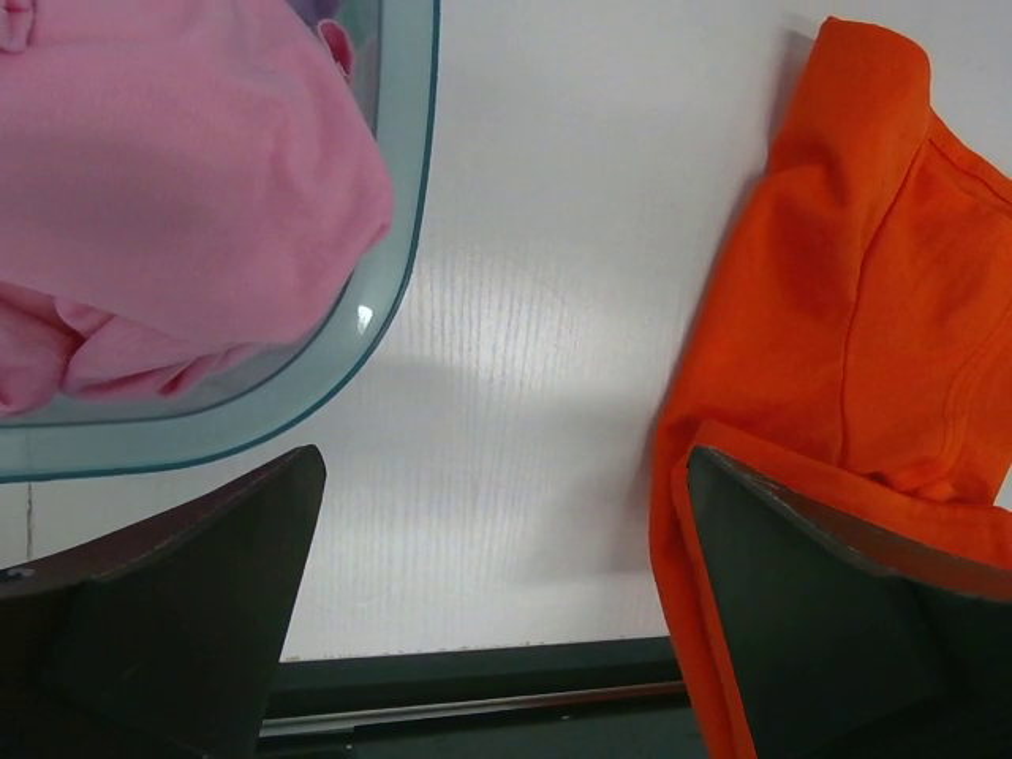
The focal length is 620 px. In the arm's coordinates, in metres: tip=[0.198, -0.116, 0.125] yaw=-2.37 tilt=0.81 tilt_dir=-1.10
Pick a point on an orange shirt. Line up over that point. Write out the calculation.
Orange shirt: at (854, 317)
Where the gripper would land: (424, 397)
Error right in the image ≈ 0.212 m
Error up in the image ≈ 0.033 m
Image right, in the arm's axes = (cos(yaw), sin(yaw)) = (cos(-2.37), sin(-2.37)) = (-0.717, -0.697)
Image up, in the arm's axes = (-sin(yaw), cos(yaw)) = (0.697, -0.717)
Move = error right × image right + error up × image up = 0.212 × (-0.717, -0.697) + 0.033 × (0.697, -0.717) = (-0.129, -0.171) m
Goal = tip + move = (0.198, -0.116) + (-0.129, -0.171) = (0.069, -0.287) m
Length of the move = √((-0.129)² + (-0.171)²) = 0.214 m
Lined up already (within 0.02 m)? 0.214 ≥ 0.02, so no
